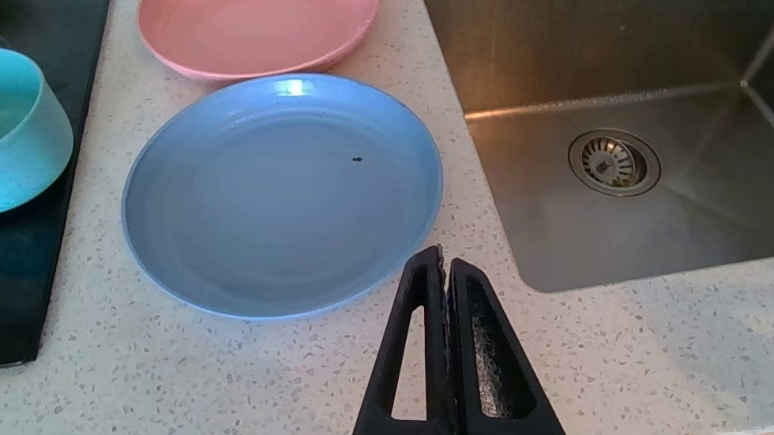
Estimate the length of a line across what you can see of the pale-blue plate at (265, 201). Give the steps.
Real size ≈ 19.8 cm
Edges: (126, 241), (438, 152)
Apparent size = √((438 − 126)² + (241 − 152)²) = 324 px
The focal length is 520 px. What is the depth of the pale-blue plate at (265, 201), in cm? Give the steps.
Distance = focal length × real size / apparent size = 520 × 19.8 / 324 = 31.8 cm
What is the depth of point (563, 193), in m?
0.628
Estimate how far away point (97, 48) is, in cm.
43.1
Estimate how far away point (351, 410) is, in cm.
28.7
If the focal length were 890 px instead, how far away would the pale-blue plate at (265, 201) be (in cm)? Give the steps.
Distance = focal length × real size / apparent size = 890 × 19.8 / 324 = 54.4 cm
